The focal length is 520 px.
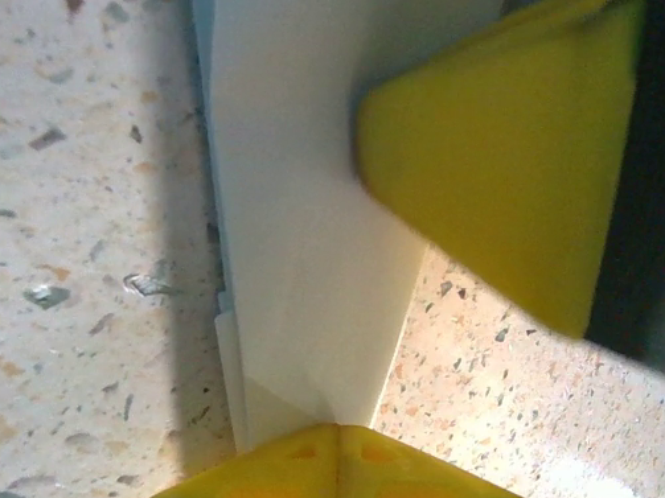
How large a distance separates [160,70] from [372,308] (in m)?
0.050

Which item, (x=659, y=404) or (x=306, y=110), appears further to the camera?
(x=659, y=404)

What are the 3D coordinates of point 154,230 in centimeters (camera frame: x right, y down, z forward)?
(-2.2, -0.2, 6.4)

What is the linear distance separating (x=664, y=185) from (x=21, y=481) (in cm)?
7.9

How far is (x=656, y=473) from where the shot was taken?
0.221m

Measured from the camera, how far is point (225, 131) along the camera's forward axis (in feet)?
0.211

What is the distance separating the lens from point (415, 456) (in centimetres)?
7.6

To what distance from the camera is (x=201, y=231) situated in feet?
0.222

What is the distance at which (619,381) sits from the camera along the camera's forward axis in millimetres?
167

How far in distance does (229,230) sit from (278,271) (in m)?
0.010

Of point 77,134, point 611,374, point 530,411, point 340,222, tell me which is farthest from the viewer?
point 611,374

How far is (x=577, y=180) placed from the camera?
51 millimetres

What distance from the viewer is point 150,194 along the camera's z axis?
0.062 m

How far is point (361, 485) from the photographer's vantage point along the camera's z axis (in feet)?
0.224

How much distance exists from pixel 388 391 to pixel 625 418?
129mm

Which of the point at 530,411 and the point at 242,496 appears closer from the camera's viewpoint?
the point at 242,496

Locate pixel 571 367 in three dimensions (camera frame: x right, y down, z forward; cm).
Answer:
(6.7, 3.3, 14.3)

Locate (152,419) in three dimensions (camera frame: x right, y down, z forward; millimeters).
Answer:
(-25, 24, 70)

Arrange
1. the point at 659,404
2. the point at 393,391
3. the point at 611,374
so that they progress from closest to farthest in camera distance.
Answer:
the point at 393,391, the point at 611,374, the point at 659,404

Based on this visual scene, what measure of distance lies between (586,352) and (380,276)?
3.59 inches

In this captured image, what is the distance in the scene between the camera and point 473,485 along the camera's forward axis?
0.224ft

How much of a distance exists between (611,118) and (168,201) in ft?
0.161
